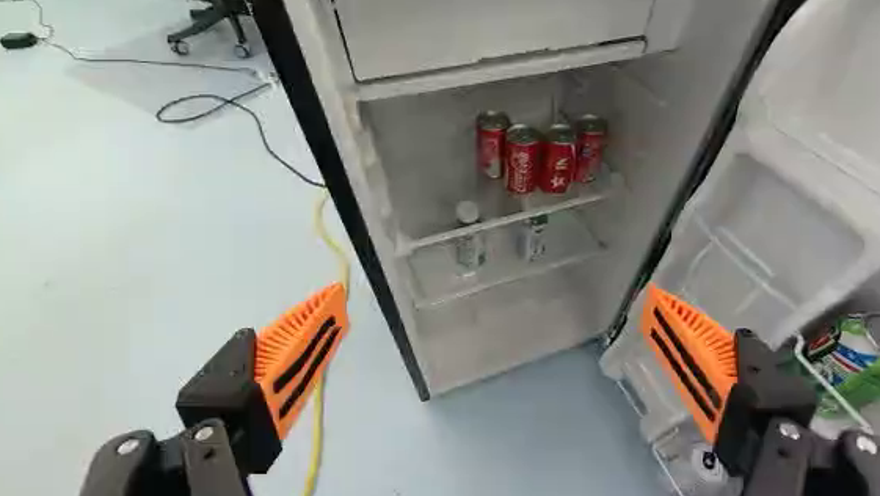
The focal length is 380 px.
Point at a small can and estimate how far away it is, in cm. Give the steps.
Position in the image: (491, 123)
Edge pixels: (492, 112), (492, 178)
Apparent size = 178 - 112 = 66 px
Physical size ~ 10.7 cm
Depth = focal length * physical size / apparent size = 380 * 10.7 / 66 = 61.6 cm
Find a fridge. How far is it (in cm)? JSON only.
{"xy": [847, 44], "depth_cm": 30.1}
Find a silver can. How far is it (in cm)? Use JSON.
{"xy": [471, 247], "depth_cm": 69.3}
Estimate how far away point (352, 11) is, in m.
0.32
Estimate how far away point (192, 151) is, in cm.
131.3
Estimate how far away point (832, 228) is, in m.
0.33
